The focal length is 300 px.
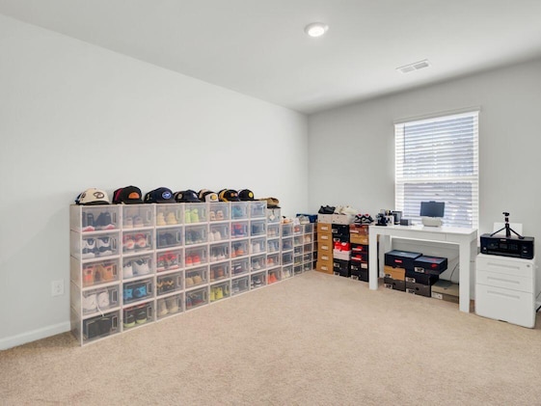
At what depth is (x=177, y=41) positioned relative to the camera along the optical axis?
276cm

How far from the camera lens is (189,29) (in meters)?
2.56

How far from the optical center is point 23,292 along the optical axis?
246 centimetres

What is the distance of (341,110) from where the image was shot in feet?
15.7

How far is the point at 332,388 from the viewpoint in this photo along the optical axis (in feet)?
6.12

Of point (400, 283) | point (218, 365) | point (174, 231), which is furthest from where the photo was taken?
point (400, 283)

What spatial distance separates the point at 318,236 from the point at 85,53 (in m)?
3.58

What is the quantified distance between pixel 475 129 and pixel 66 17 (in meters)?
4.24

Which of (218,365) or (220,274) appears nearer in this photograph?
(218,365)

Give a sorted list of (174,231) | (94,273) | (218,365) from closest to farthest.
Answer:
(218,365) → (94,273) → (174,231)

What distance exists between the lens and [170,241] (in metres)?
3.01

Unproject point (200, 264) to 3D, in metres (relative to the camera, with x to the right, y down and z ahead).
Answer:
(-0.75, 0.65, 3.20)

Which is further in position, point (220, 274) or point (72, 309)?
point (220, 274)

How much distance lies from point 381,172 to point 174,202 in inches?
115

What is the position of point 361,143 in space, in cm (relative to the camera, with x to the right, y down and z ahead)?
(137, -90, 457)

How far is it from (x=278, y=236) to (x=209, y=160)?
1.36 metres

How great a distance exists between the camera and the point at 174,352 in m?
2.29

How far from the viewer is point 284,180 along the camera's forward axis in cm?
483

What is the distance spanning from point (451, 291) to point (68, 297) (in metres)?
3.85

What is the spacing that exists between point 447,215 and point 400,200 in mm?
627

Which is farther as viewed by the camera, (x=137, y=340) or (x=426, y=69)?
(x=426, y=69)

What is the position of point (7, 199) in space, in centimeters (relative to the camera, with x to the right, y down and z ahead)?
(-207, -3, 237)

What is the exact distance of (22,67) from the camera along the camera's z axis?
96.1 inches
